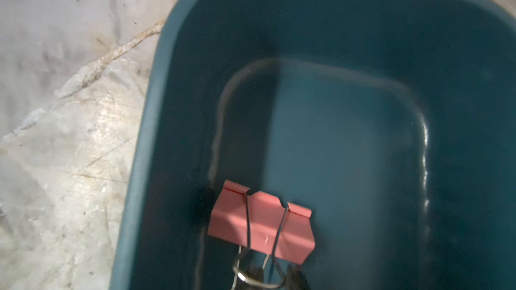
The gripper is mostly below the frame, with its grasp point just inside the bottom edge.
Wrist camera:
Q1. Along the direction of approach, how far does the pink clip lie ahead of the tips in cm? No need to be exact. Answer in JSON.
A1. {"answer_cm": 3}

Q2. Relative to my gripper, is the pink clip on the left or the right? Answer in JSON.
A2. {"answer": "left"}

